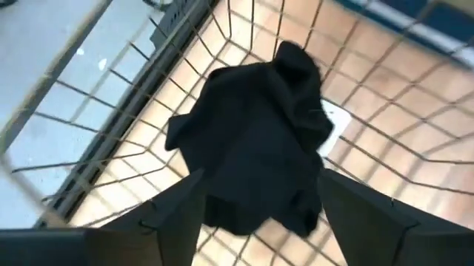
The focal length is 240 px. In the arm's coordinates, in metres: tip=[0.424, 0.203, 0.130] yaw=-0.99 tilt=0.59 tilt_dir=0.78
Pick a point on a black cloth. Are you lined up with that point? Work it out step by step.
Black cloth: at (255, 137)
Where the gripper would land: (265, 183)
Error right in the picture ≈ -0.006 m
Error up in the picture ≈ 0.034 m
Picture right, in the arm's axes = (cos(yaw), sin(yaw)) = (cos(-0.99), sin(-0.99)) = (0.549, -0.836)
Picture up, in the arm's axes = (-sin(yaw), cos(yaw)) = (0.836, 0.549)
Move = error right × picture right + error up × picture up = -0.006 × (0.549, -0.836) + 0.034 × (0.836, 0.549) = (0.025, 0.024) m
New position = tip + move = (0.424, 0.203) + (0.025, 0.024) = (0.449, 0.227) m
Distance to move = √(0.025² + 0.024²) = 0.035 m
Lined up (within 0.02 m)? 0.035 ≥ 0.02, so no
